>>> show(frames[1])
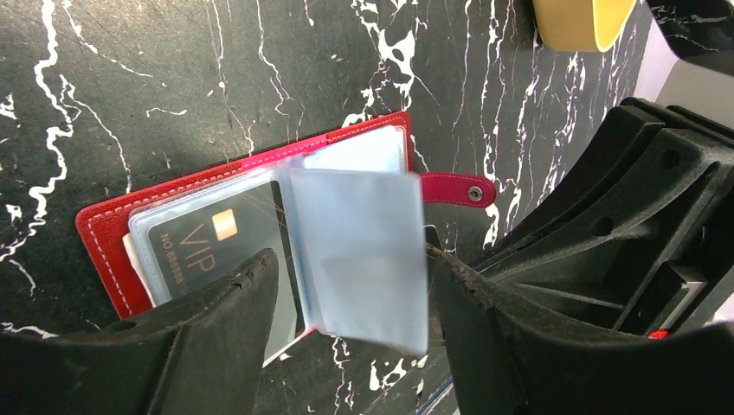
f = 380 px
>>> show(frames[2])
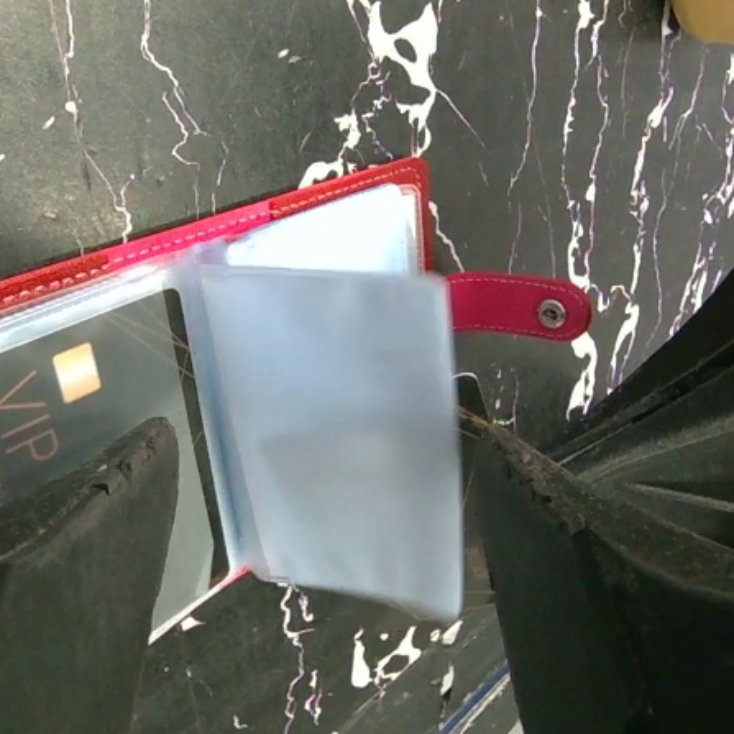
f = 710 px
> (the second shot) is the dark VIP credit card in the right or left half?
Left
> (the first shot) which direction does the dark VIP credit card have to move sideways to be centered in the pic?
Right
